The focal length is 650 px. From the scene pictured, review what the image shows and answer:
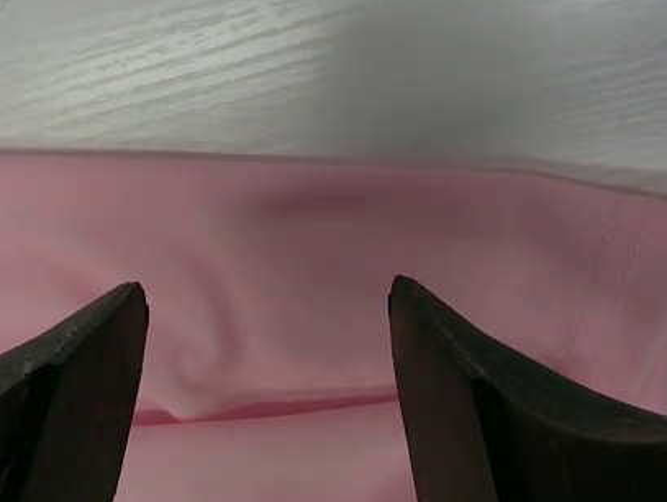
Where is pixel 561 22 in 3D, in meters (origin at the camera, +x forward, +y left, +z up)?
(0.146, -0.051, 0.052)

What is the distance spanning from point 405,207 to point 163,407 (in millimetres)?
105

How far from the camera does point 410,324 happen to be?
0.412 ft

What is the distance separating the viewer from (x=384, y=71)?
0.157m

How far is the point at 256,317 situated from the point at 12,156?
8.7 centimetres

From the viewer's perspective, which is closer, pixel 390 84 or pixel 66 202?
pixel 390 84

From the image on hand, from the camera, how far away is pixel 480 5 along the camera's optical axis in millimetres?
147

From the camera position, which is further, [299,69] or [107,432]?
[299,69]

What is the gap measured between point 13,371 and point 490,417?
64 millimetres

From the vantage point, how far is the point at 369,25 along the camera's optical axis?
6.04 inches

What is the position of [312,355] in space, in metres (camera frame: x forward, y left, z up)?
(0.194, 0.007, -0.030)

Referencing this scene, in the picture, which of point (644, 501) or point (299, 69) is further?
point (299, 69)

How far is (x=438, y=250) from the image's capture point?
0.569 feet

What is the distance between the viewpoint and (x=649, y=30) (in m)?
0.144

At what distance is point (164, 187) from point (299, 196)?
3.9 cm

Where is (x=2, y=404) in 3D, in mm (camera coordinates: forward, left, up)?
(78, 41, -19)

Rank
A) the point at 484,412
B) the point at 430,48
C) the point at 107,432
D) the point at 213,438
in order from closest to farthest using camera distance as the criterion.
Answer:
the point at 484,412
the point at 107,432
the point at 430,48
the point at 213,438

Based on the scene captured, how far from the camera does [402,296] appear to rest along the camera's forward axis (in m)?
0.137

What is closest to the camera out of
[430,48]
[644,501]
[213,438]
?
[644,501]

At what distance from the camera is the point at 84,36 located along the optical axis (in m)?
0.167

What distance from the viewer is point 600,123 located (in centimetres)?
15.3

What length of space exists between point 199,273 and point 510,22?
10.8 cm

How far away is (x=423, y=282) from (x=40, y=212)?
0.116 meters
